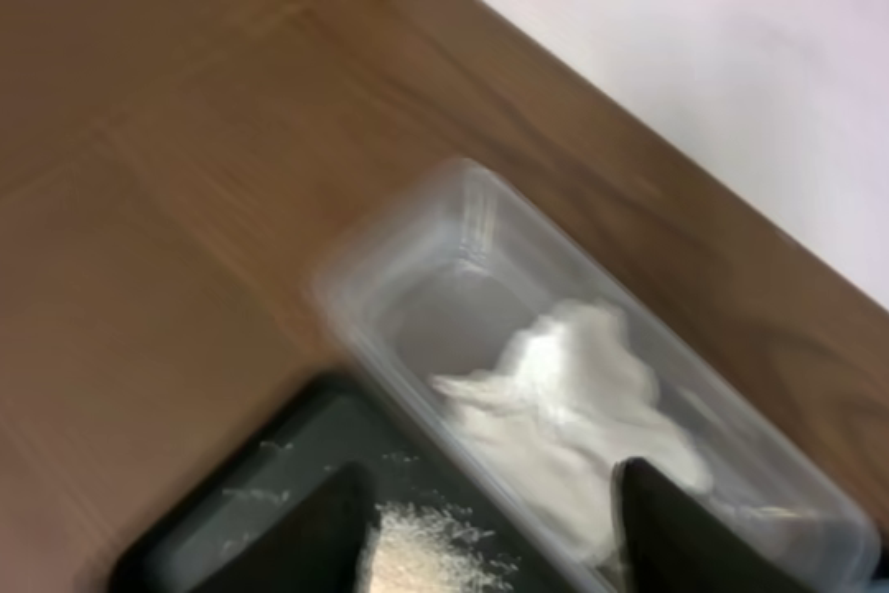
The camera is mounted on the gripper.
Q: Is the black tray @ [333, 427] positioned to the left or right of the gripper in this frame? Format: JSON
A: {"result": "left"}
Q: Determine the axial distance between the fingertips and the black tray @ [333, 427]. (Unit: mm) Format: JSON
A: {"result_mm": 231}
